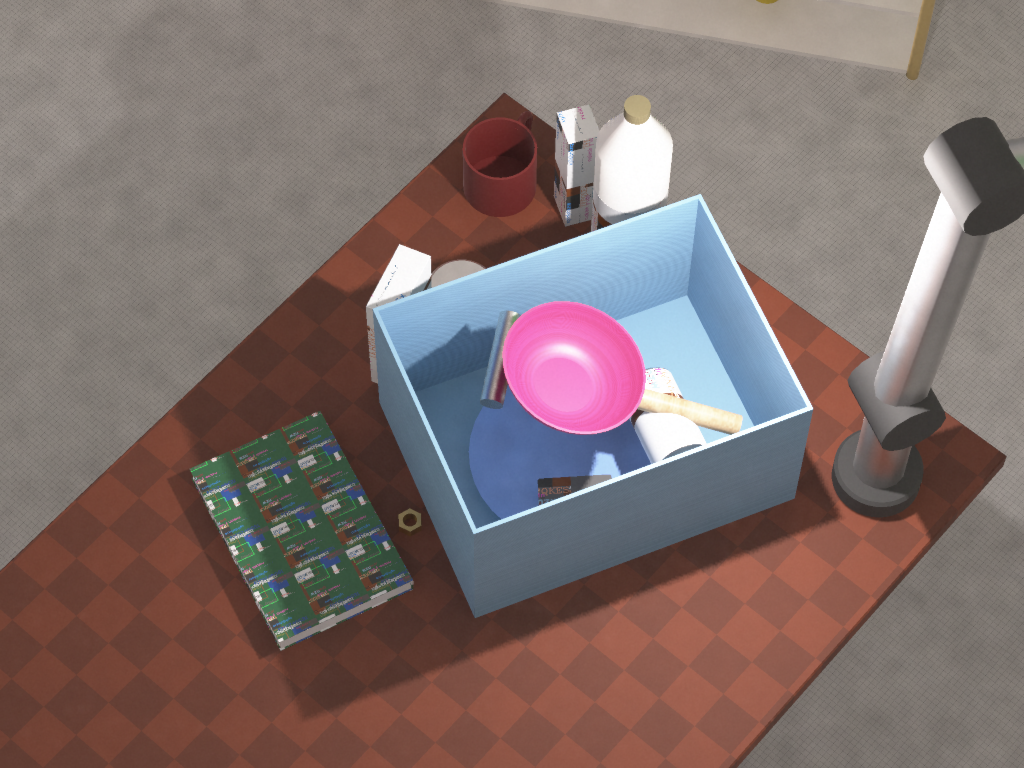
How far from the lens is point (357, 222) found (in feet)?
14.545

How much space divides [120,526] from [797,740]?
1180 millimetres

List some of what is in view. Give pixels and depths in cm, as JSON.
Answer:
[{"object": "bowl", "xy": [573, 368], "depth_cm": 320.1}, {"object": "box", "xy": [575, 163], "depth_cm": 336.5}]

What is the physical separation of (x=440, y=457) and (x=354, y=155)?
1.486m

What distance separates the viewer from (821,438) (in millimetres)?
3346

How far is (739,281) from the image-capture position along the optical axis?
3201 millimetres

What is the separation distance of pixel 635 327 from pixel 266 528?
0.511 metres

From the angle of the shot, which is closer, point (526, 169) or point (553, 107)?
point (526, 169)

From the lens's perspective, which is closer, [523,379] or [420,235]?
[523,379]

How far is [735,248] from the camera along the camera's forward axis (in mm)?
4415

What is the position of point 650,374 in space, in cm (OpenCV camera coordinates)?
(15.8, -1.1, 325.1)

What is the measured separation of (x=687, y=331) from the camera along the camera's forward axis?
11.190 feet

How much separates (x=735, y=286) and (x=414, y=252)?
368 mm

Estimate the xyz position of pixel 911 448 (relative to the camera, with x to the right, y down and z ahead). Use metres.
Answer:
(0.462, 0.075, 3.301)

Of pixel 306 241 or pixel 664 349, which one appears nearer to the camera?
pixel 664 349

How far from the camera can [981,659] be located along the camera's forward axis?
408.7 centimetres

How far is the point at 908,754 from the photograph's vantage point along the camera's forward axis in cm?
401.6

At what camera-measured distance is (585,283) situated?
10.855ft
